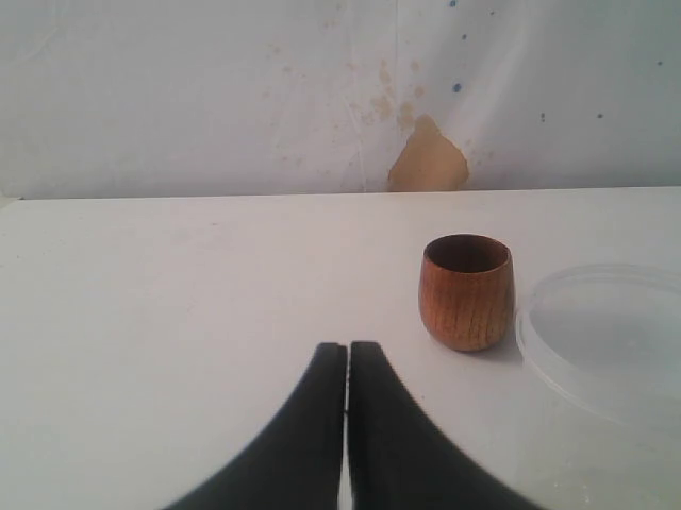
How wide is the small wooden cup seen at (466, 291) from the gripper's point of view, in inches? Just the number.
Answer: 2.9
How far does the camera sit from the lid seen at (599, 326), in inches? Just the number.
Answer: 17.3
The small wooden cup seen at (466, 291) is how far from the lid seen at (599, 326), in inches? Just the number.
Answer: 5.4
